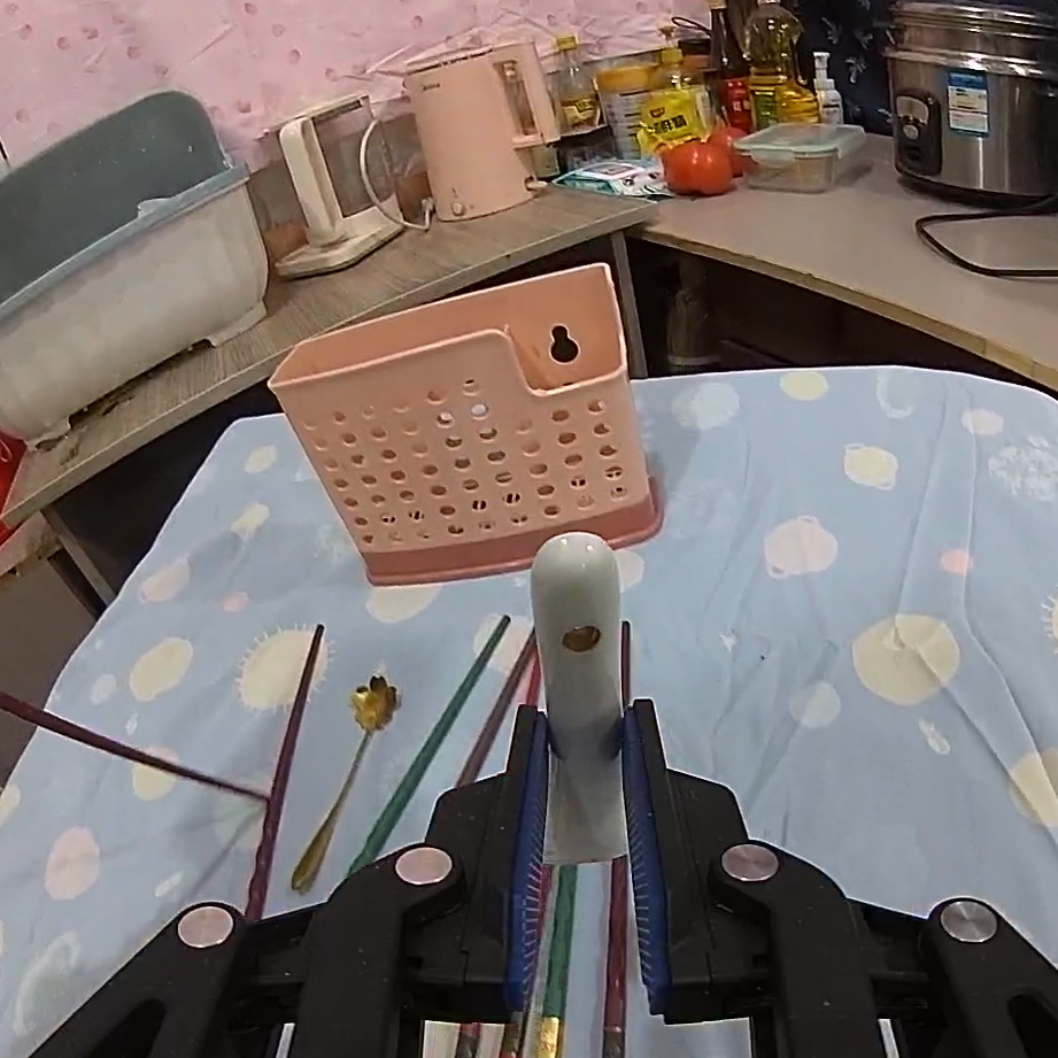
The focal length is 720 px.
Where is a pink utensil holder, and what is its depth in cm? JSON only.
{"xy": [464, 431], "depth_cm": 35.6}
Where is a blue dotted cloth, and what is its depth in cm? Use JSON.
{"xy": [904, 617], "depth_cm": 31.8}
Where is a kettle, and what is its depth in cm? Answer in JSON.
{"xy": [483, 109], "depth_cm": 78.2}
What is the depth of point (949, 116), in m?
0.628
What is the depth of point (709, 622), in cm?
35.1
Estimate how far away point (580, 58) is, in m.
0.971
